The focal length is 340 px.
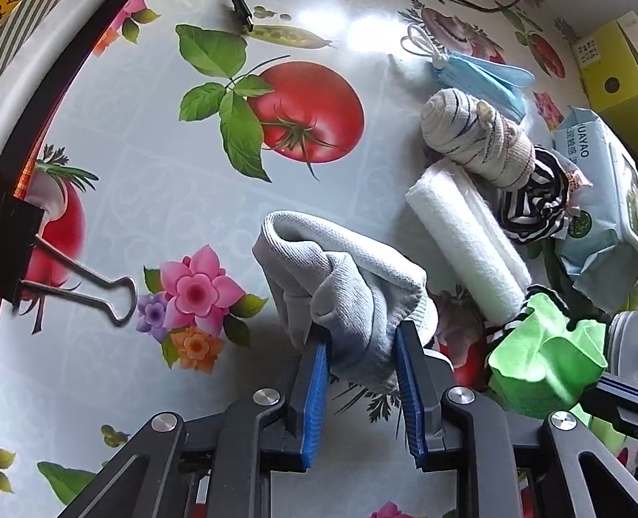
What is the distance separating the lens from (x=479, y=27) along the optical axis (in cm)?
24.9

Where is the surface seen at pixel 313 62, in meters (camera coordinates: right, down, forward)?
(-0.006, -0.120, 0.183)

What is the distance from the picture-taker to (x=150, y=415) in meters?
0.14

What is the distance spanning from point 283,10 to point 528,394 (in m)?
0.27

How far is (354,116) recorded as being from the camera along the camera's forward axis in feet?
0.61

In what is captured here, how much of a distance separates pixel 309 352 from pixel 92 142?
0.487ft

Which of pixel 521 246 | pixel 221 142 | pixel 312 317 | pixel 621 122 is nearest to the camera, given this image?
pixel 312 317

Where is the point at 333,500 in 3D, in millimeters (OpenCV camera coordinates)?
(4, 134, 155)

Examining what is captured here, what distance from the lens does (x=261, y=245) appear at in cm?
11.7

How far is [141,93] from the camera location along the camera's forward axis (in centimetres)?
14.9

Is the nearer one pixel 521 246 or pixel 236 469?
pixel 236 469

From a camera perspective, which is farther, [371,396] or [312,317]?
[371,396]

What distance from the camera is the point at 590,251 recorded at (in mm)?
198

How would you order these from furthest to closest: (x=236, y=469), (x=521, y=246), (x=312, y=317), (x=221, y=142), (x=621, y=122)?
1. (x=621, y=122)
2. (x=521, y=246)
3. (x=221, y=142)
4. (x=312, y=317)
5. (x=236, y=469)

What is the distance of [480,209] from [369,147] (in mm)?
76

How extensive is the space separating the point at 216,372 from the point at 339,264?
3.35 inches

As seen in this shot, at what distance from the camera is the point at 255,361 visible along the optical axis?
0.15 metres

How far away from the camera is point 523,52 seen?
0.27 metres

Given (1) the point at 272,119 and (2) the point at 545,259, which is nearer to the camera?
(1) the point at 272,119

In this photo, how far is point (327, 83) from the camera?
184mm

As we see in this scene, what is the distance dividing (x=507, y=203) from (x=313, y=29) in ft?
0.58

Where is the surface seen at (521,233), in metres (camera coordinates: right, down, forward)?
(0.132, -0.016, 0.194)

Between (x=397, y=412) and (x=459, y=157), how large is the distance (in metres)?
0.15
